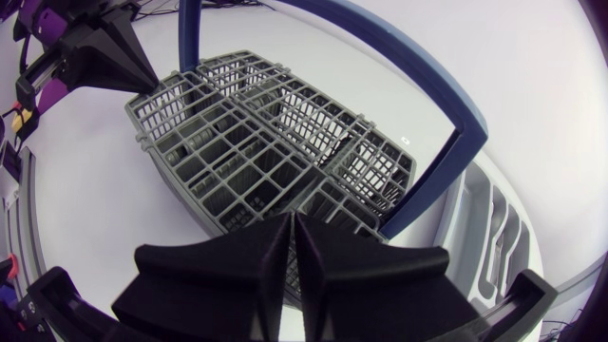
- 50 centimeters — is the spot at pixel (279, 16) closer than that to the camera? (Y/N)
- N
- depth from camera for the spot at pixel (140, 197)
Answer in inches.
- 8.4 inches
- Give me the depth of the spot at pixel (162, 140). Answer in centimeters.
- 12.7 centimeters
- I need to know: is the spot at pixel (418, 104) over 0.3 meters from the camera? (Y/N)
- Y
